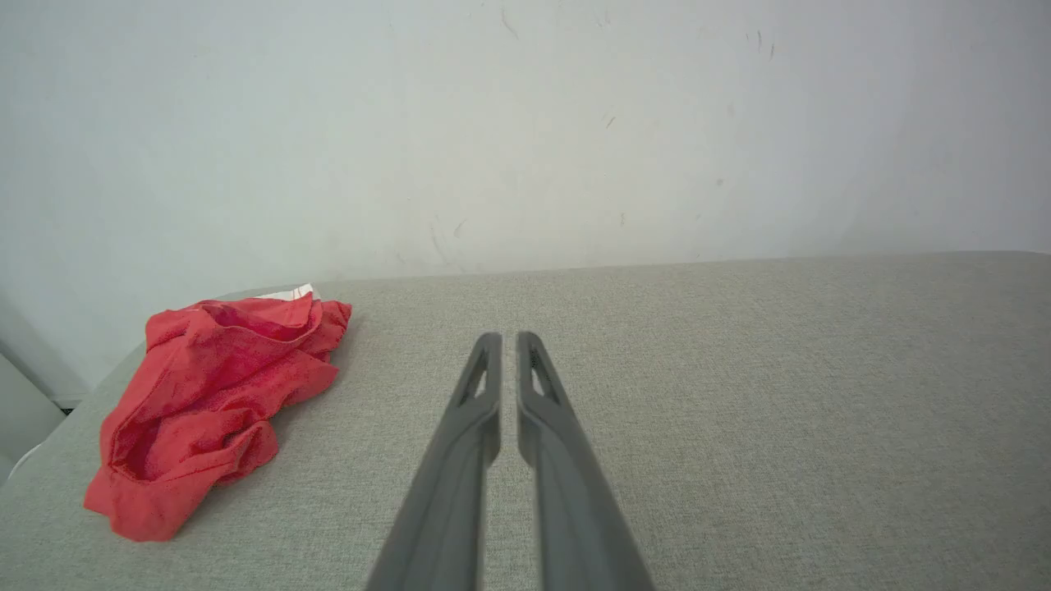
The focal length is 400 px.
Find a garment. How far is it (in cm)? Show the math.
Pixel: (213, 403)
Edge pixels: (157, 541), (265, 296)
Span in pixels = sqrt((265 - 157)^2 + (541 - 296)^2) = 268 px
Physical span: about 17.8 cm
Distance = focal length * physical span / span in pixels = 400 * 17.8 / 268 = 26.6 cm
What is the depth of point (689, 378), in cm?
28.6
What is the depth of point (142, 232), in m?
0.56
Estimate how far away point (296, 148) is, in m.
0.50
